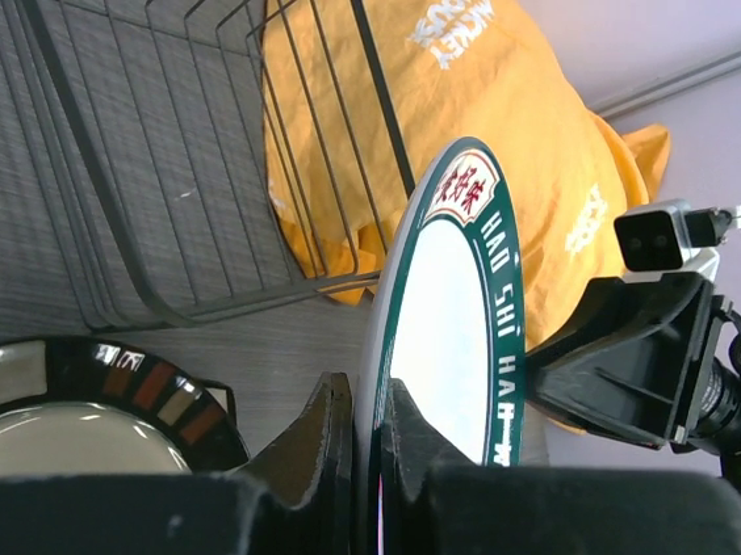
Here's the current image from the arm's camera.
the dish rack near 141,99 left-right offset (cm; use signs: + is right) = -15.4
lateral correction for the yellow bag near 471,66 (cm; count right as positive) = +9.8
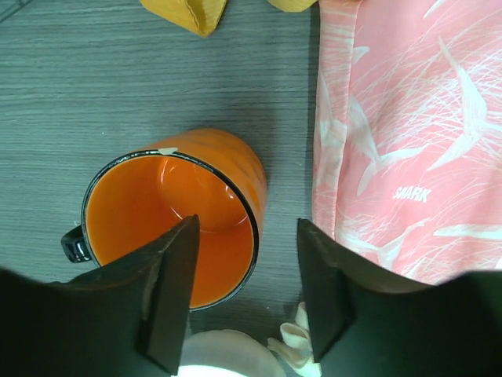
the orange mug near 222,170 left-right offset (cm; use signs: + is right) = -1.0
